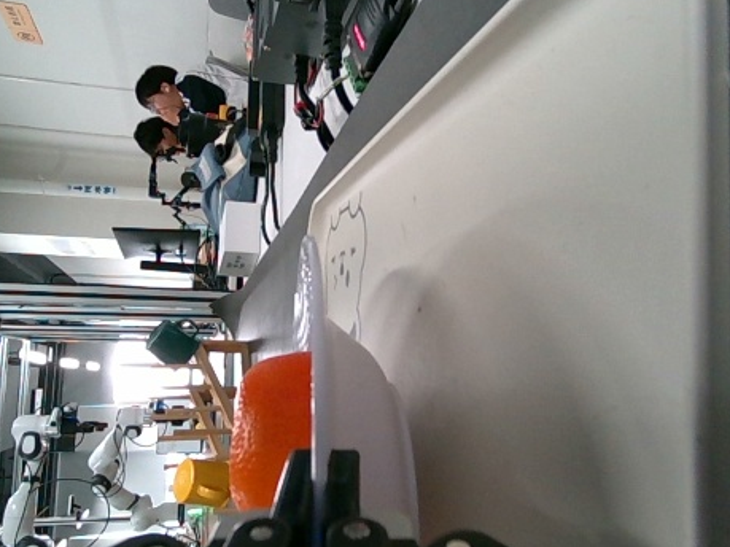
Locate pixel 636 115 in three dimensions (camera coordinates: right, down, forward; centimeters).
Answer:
(5.7, -3.3, 13.0)

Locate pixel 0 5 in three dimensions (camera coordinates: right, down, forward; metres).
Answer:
(-1.979, -1.456, 3.282)

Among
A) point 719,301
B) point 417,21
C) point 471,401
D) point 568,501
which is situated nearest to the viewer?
point 719,301

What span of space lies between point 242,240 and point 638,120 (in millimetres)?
984

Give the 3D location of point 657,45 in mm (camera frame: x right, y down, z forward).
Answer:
(59, -46, 125)

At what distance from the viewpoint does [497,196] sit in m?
0.191

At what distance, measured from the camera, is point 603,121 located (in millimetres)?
141

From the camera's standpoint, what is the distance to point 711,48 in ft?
0.347

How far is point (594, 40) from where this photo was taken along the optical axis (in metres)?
0.146

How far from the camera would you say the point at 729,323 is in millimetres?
99

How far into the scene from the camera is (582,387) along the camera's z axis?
144mm

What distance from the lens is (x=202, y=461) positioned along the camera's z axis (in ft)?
3.011

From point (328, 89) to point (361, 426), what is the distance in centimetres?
30.3

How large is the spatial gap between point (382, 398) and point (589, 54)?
0.104 metres

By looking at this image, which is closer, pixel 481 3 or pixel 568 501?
pixel 568 501

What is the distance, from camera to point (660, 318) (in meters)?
0.121

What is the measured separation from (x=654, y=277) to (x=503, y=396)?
6.9cm

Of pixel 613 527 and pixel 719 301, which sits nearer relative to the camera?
pixel 719 301

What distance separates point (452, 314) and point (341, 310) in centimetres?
17.1

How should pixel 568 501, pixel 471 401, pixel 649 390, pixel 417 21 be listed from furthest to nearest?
1. pixel 417 21
2. pixel 471 401
3. pixel 568 501
4. pixel 649 390

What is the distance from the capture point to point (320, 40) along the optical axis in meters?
0.482

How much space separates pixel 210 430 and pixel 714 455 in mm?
988

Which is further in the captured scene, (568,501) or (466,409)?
(466,409)
